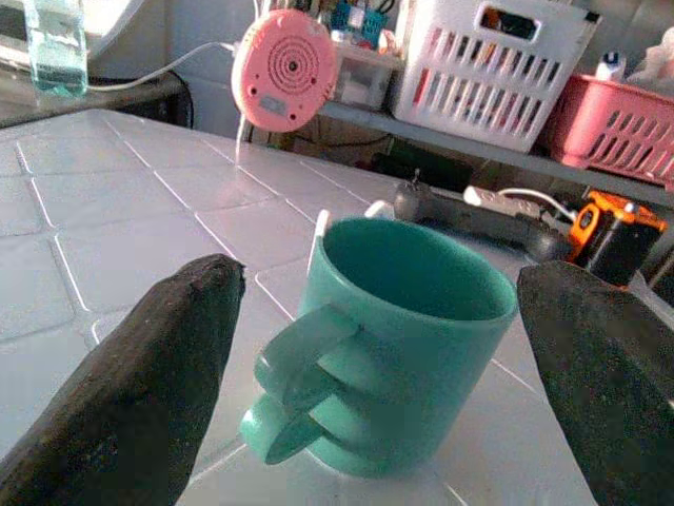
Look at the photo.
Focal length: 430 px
Q: Longest side of the teal plastic mug at (405, 343) — how long?
A: Roughly 11.8 cm at its longest.
Q: Tell me the distance from the viewpoint to the teal plastic mug at (405, 343).
A: 14.4 cm.
